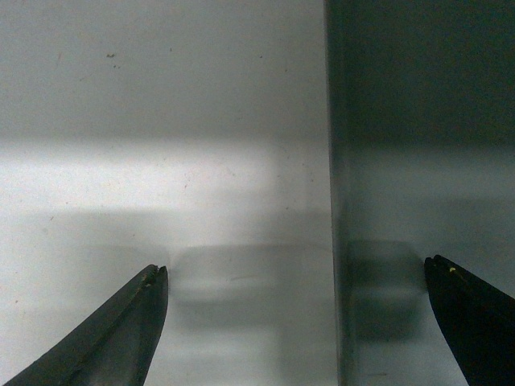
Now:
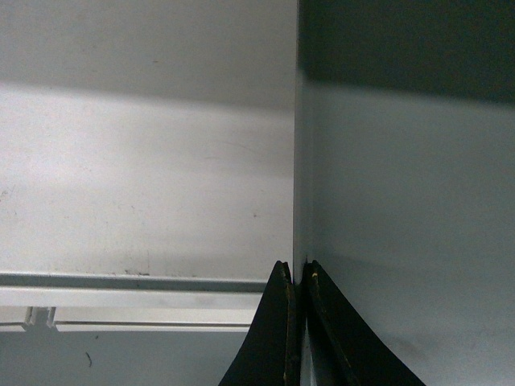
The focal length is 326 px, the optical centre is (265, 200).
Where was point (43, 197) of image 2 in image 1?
out of view
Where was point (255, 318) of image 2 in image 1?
on the gripper
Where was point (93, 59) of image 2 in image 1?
out of view
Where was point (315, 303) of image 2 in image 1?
on the gripper
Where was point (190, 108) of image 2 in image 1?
[145, 146]
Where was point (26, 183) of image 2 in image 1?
out of view
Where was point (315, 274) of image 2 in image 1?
on the gripper
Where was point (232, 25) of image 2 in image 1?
out of view
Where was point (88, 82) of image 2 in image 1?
out of view
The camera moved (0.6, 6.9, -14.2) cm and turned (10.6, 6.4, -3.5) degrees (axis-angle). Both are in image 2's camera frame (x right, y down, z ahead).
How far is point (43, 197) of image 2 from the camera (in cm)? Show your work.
Match in image 1: out of view, so can't triangulate
Estimated depth: about 20.8 cm
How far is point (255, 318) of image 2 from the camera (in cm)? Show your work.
Match in image 1: it moves with the camera, so can't triangulate
Estimated depth: about 7.5 cm
